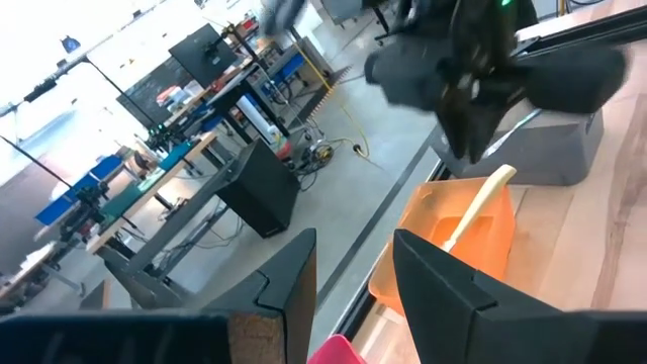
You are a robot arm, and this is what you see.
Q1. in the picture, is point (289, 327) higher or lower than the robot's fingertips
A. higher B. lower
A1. B

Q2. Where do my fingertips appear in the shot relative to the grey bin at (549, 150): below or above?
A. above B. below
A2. B

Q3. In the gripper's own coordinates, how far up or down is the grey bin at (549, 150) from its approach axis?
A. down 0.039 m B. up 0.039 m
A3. A

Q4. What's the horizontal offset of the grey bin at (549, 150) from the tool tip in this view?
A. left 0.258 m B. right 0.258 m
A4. B

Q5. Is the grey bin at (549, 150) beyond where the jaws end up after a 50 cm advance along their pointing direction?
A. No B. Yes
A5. A

